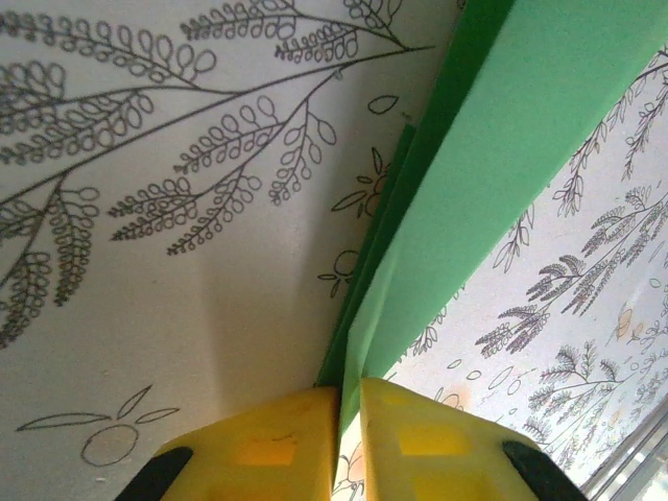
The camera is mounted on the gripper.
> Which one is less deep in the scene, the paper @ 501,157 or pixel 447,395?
The paper @ 501,157 sits closer.
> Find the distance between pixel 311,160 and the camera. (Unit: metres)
Close to 0.070 metres.
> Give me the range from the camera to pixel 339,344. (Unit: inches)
It's about 3.4 inches away.
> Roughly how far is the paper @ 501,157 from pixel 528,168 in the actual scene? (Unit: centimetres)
approx 0.9 centimetres
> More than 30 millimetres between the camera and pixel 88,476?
Yes
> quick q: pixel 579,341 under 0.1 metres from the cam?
No
